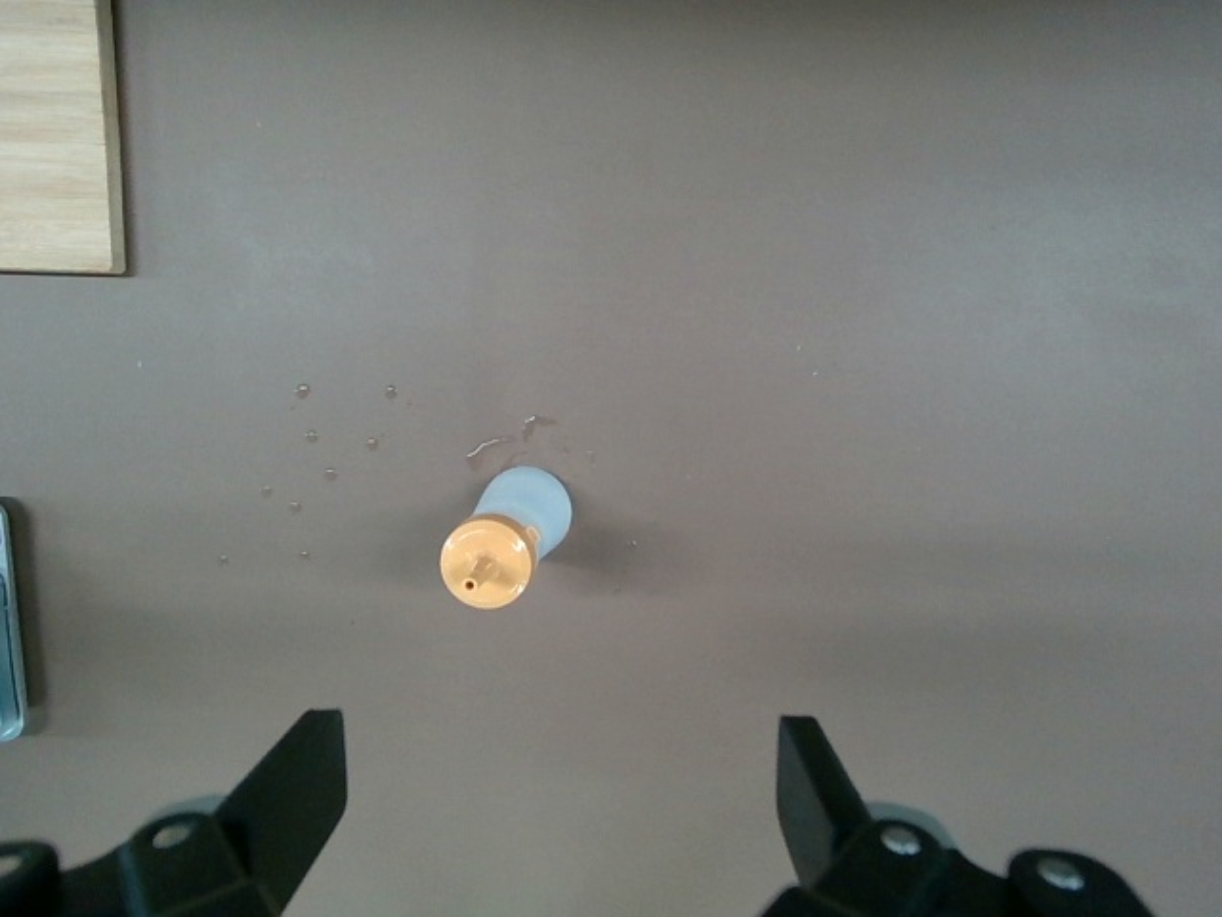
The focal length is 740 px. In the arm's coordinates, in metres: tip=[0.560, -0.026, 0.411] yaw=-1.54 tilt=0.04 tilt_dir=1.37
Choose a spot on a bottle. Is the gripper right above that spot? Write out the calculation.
Bottle: at (506, 545)
Spot straight below the gripper: (620, 481)
Error right in the image ≈ -0.060 m
Error up in the image ≈ -0.015 m
Image right, in the arm's axes = (cos(yaw), sin(yaw)) = (cos(-1.54), sin(-1.54)) = (0.031, -1.000)
Image up, in the arm's axes = (-sin(yaw), cos(yaw)) = (1.000, 0.031)
Move = error right · image right + error up · image up = -0.060 · (0.031, -1.000) + (-0.015) · (1.000, 0.031) = (-0.017, 0.060) m
Goal = tip + move = (0.560, -0.026) + (-0.017, 0.060) = (0.543, 0.034) m
Distance to move = √((-0.017)² + 0.060²) = 0.062 m
Lined up (within 0.02 m)? 0.062 ≥ 0.02, so no
